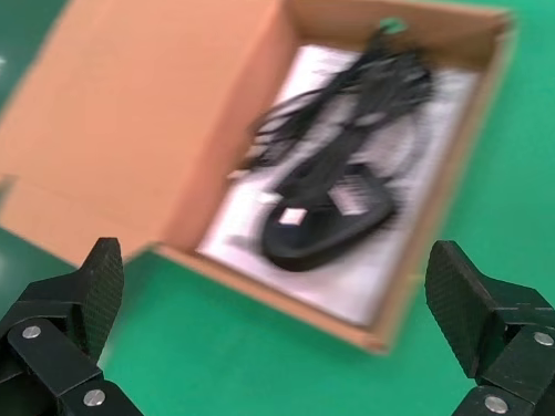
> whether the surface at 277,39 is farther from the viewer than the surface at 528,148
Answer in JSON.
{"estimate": true}
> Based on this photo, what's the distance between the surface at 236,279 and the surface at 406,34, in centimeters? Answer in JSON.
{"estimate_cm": 22}
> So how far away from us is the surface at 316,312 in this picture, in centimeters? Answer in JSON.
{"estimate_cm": 33}
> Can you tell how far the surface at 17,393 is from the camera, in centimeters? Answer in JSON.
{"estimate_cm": 10}
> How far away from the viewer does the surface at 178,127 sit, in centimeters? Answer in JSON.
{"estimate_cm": 39}
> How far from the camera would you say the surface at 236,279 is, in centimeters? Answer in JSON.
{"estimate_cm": 36}
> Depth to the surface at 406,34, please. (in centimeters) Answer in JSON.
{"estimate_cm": 37}
